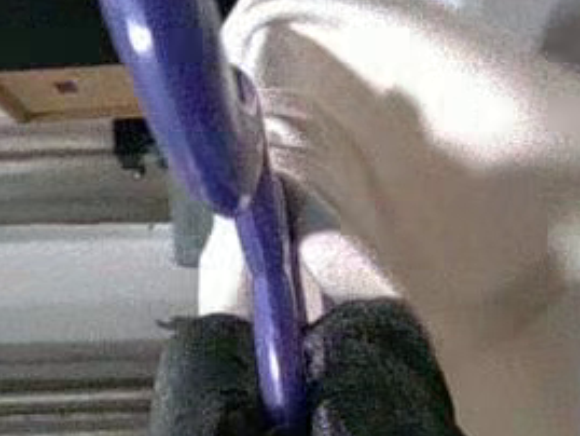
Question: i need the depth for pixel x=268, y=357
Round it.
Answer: 3 in

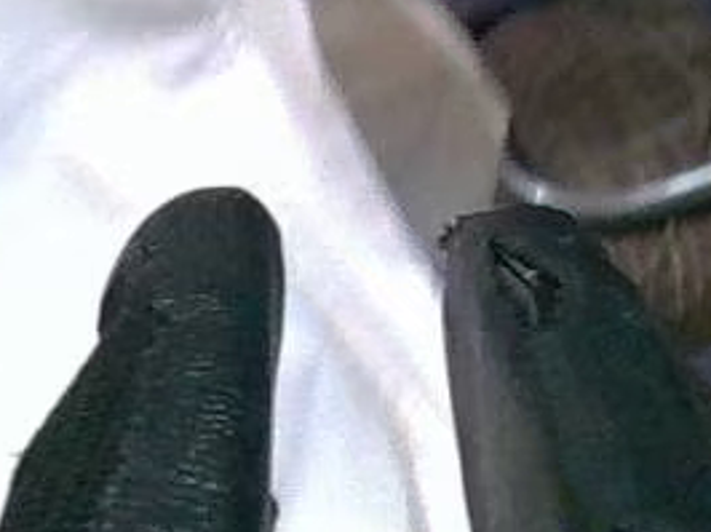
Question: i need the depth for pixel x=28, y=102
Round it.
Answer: 8 in

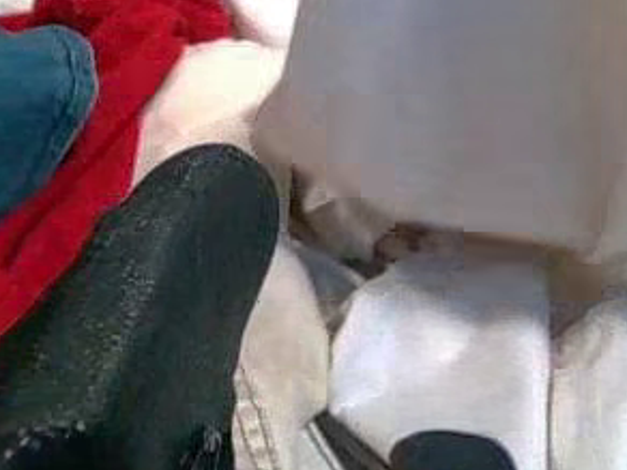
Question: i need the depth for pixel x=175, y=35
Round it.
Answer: 17 in

